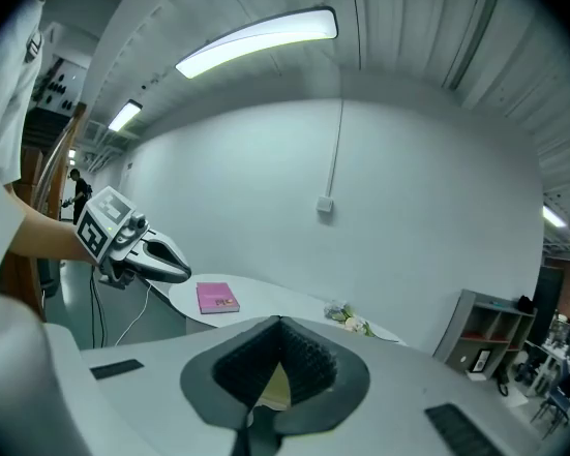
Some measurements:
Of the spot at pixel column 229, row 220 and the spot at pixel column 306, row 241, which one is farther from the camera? The spot at pixel column 229, row 220 is the farther one.
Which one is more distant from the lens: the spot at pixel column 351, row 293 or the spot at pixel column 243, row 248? The spot at pixel column 243, row 248 is deeper.
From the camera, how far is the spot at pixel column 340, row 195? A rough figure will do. 36 inches or so.
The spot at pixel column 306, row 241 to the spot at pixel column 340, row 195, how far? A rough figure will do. Close to 14 inches.
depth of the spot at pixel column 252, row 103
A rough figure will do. Depth: 47 inches.
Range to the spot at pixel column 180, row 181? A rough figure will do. 56 inches from the camera.
